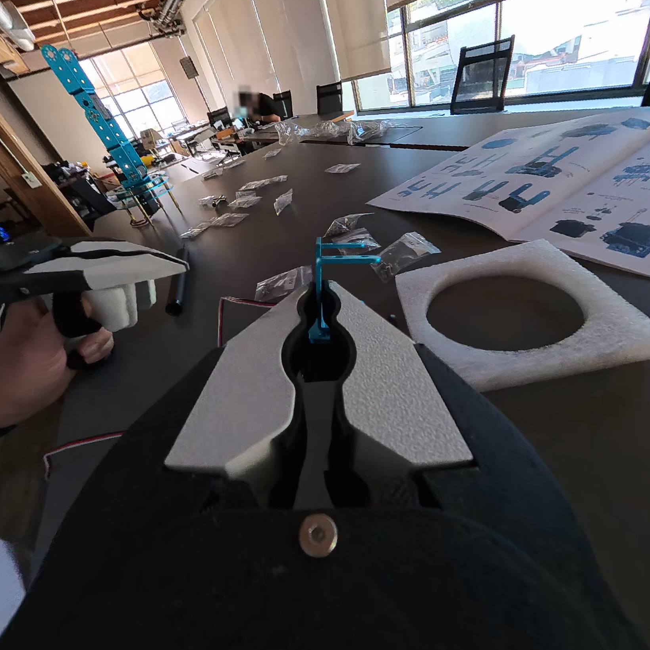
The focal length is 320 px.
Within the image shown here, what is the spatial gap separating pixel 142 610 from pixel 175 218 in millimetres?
707

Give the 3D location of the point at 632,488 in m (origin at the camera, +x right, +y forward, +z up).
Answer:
(0.123, 0.131, -0.065)

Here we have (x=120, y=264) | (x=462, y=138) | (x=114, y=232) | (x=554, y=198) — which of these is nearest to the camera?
(x=120, y=264)

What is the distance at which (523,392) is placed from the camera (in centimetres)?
17.3

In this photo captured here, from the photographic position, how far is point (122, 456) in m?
0.067

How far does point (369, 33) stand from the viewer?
13.170 feet

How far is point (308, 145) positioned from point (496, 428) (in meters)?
0.905

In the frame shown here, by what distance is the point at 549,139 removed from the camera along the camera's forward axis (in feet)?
1.282

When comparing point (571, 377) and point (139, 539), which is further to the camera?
point (571, 377)

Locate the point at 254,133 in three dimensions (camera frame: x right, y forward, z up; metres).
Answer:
(-0.847, 3.736, 2.311)

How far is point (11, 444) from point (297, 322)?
8.510 feet

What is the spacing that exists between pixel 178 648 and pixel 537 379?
0.605ft

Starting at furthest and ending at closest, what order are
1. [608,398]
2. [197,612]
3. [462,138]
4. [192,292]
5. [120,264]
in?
[462,138] → [192,292] → [120,264] → [608,398] → [197,612]

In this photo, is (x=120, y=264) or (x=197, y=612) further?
(x=120, y=264)

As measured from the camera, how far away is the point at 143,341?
0.316 m

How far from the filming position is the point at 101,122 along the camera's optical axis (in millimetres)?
550

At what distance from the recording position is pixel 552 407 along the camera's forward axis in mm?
163

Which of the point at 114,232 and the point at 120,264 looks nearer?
the point at 120,264

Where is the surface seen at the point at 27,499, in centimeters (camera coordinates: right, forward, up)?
(-140.2, 153.7, -81.6)

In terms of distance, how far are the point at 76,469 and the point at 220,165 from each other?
3.098ft

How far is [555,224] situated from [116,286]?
35.6 cm

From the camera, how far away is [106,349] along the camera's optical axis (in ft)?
0.967

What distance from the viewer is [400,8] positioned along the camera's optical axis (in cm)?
359.1
